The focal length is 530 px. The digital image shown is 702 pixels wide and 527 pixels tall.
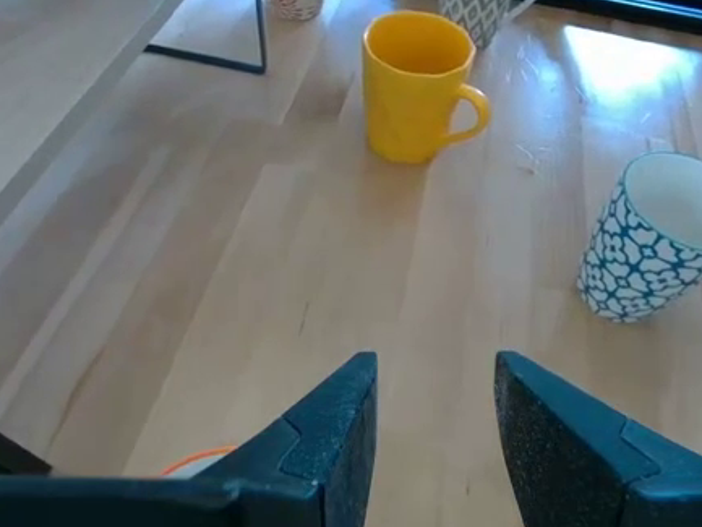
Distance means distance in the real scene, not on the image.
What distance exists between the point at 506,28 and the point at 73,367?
0.57 m

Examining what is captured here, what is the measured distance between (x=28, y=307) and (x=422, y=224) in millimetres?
293

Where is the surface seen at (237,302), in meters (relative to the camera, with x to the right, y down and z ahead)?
(-0.080, 0.028, 0.381)

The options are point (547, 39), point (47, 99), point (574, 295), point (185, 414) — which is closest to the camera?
point (47, 99)

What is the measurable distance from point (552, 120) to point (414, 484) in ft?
1.26

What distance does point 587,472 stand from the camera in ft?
0.21

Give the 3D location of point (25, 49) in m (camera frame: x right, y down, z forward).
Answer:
(-0.175, -0.115, 0.297)

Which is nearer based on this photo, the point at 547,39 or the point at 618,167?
the point at 618,167

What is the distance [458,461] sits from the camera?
0.32m

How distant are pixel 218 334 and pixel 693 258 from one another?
30.7cm

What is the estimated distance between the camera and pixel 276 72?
0.54m

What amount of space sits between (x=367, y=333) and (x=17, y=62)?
256mm

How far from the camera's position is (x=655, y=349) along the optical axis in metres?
0.37

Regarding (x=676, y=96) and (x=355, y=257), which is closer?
(x=355, y=257)

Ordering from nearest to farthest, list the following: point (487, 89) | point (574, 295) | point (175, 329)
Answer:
point (175, 329), point (574, 295), point (487, 89)

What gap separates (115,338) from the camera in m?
0.36

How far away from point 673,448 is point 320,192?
1.311 feet

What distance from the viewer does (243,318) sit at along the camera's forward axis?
0.37 m

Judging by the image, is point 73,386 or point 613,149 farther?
point 613,149

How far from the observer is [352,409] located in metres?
0.08

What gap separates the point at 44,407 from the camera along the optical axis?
331 mm

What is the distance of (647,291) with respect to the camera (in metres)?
0.34

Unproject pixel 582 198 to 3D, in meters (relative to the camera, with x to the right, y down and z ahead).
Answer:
(0.209, -0.058, 0.460)
